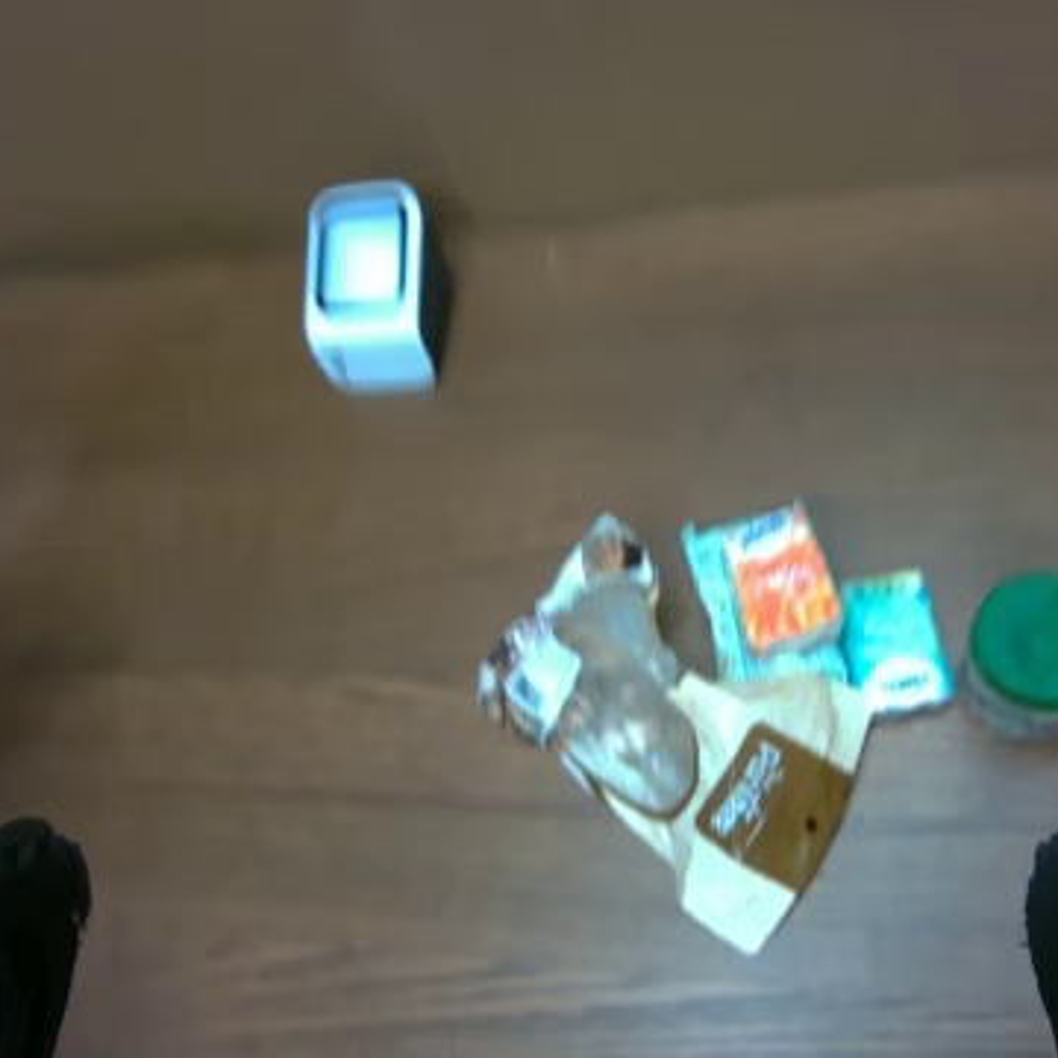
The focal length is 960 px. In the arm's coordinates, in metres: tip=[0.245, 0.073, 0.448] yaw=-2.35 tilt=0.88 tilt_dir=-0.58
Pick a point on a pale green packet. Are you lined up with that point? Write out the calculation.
Pale green packet: at (800, 659)
Spot straight below the gripper: (785, 942)
Gap right in the image ≈ 0.021 m
Gap up in the image ≈ 0.142 m
Image right, in the arm's axes = (cos(yaw), sin(yaw)) = (cos(-2.35), sin(-2.35)) = (-0.703, -0.711)
Image up, in the arm's axes = (-sin(yaw), cos(yaw)) = (0.711, -0.703)
Move = gap right × image right + gap up × image up = 0.021 × (-0.703, -0.711) + 0.142 × (0.711, -0.703) = (0.086, -0.115) m
Target = tip + move = (0.245, 0.073) + (0.086, -0.115) = (0.331, -0.042) m
Length of the move = √(0.086² + (-0.115)²) = 0.144 m
Lined up (within 0.02 m)? 0.144 ≥ 0.02, so no
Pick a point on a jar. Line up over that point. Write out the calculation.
Jar: at (1047, 636)
Spot straight below the gripper: (785, 942)
Gap right in the image ≈ 0.137 m
Gap up in the image ≈ 0.132 m
Image right, in the arm's axes = (cos(yaw), sin(yaw)) = (cos(-2.35), sin(-2.35)) = (-0.703, -0.711)
Image up, in the arm's axes = (-sin(yaw), cos(yaw)) = (0.711, -0.703)
Move = gap right × image right + gap up × image up = 0.137 × (-0.703, -0.711) + 0.132 × (0.711, -0.703) = (-0.002, -0.190) m
Target = tip + move = (0.245, 0.073) + (-0.002, -0.190) = (0.243, -0.117) m
Length of the move = √((-0.002)² + (-0.190)²) = 0.190 m
Lined up to begin with (within 0.02 m)? 0.190 ≥ 0.02, so no
